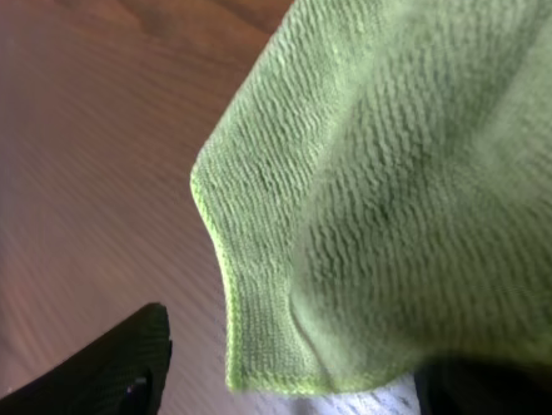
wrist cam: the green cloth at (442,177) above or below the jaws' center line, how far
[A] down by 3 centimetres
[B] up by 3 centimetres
B
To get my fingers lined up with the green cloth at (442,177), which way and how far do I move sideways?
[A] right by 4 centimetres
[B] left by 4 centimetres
A
